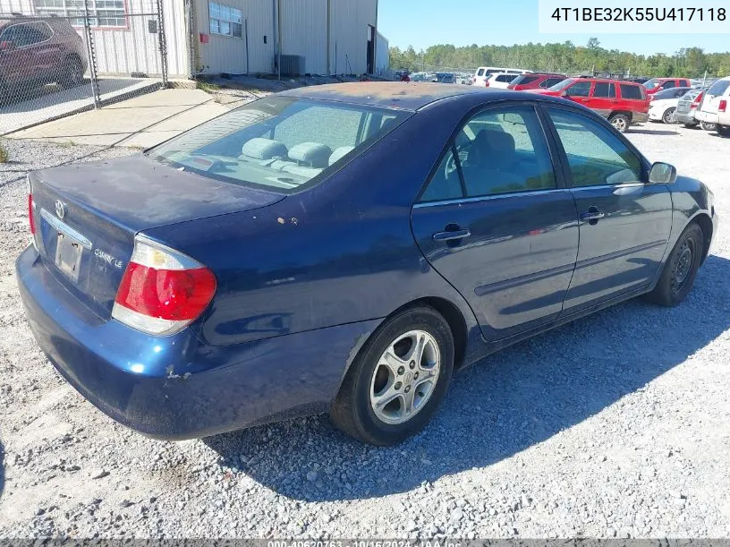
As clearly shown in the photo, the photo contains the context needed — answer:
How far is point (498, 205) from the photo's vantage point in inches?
126

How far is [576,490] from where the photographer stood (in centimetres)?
281

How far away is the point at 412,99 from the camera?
325 cm

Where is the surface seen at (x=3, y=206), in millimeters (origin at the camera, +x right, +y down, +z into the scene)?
(-3767, -699, 6570)

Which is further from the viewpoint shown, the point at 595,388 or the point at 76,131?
the point at 76,131

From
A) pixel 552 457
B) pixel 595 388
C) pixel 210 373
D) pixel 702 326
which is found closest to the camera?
pixel 210 373

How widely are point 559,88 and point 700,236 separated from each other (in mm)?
15113

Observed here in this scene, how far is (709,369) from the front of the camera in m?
4.00

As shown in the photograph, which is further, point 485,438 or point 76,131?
point 76,131

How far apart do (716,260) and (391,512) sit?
16.7 ft

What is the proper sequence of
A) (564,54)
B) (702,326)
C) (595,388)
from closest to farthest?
(595,388) < (702,326) < (564,54)

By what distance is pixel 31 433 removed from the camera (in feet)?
9.70

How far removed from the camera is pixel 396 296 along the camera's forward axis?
8.93ft

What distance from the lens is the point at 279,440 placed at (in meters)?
3.04

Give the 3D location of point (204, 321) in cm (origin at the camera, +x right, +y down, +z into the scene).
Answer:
(-57, 17, 226)

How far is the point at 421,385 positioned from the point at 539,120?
5.55 feet

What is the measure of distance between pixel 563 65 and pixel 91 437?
255ft

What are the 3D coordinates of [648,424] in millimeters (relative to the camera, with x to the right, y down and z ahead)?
(1509, 806, 3341)

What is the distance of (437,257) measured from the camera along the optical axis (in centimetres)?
287

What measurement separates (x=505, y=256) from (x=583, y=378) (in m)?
1.12

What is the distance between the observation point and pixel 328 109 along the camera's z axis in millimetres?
3367

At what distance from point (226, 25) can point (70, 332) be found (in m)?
18.0

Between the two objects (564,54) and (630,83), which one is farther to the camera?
(564,54)
